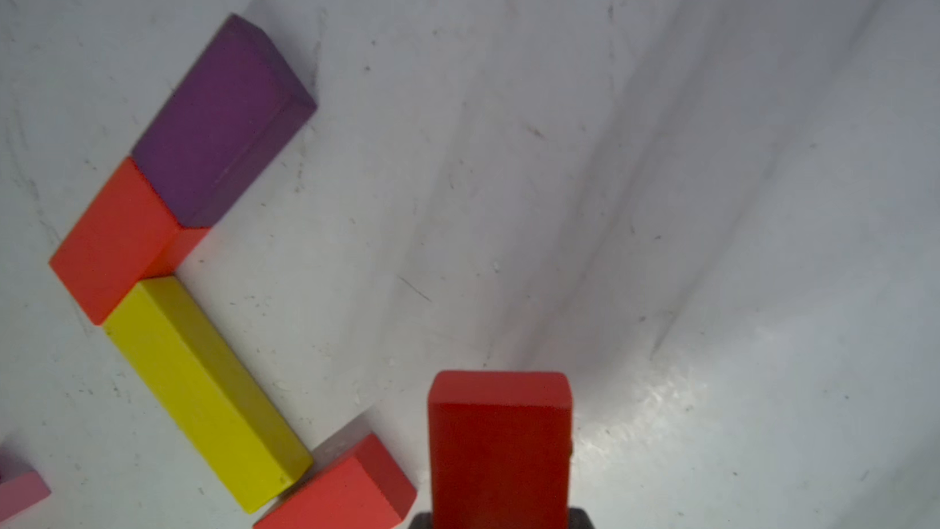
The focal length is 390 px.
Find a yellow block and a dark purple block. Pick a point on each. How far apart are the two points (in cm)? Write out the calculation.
Yellow block: pixel (166, 339), depth: about 14.3 cm
Dark purple block: pixel (238, 108), depth: about 11.9 cm
Offset in the image plane: about 8.0 cm
Depth offset = 14.3 - 11.9 = 2.4 cm
Total distance = sqrt(offset in the image plane^2 + depth offset^2) = sqrt(8.0^2 + 2.4^2) = 8.4 cm
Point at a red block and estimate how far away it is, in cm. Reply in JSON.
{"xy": [356, 498], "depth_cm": 14.1}
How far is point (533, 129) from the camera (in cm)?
11.9
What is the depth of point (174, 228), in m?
0.132
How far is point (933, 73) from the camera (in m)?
0.099
